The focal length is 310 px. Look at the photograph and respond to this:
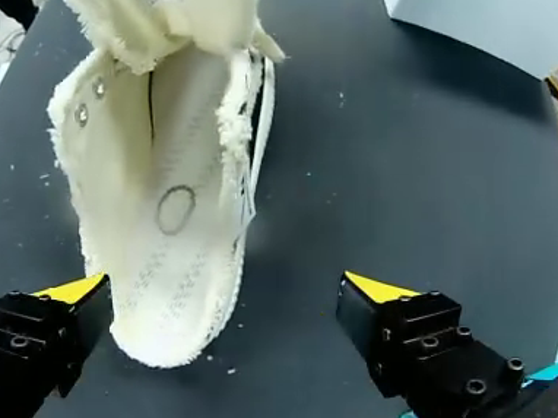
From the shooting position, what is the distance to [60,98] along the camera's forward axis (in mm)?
97

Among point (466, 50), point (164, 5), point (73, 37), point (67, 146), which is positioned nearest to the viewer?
point (67, 146)

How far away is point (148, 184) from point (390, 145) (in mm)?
185

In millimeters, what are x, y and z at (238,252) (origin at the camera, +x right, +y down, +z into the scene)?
(-19, 21, 145)

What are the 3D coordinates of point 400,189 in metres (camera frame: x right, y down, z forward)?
(0.096, -0.013, 0.229)

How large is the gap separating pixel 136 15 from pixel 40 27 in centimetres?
21.0

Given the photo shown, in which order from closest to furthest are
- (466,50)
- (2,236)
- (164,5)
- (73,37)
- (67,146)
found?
1. (67,146)
2. (164,5)
3. (2,236)
4. (73,37)
5. (466,50)

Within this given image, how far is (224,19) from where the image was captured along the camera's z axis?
0.409ft

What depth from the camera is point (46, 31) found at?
203mm

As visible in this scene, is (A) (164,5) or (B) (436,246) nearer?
(A) (164,5)

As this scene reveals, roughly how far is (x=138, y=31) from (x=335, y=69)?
0.552 feet

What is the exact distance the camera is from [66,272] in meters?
0.17

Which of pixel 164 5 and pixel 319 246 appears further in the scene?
pixel 319 246

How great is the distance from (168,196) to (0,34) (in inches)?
70.07

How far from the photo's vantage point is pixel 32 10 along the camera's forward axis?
2.439 feet

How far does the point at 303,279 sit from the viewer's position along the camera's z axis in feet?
0.67

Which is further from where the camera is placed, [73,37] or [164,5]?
[73,37]

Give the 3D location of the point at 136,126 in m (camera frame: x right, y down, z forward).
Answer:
(-0.086, -0.049, 0.168)

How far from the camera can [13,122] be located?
0.18m

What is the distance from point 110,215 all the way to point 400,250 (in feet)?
0.65

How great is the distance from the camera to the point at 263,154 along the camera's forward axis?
0.21 meters

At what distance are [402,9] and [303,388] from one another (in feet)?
1.15

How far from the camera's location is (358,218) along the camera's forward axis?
8.59 inches
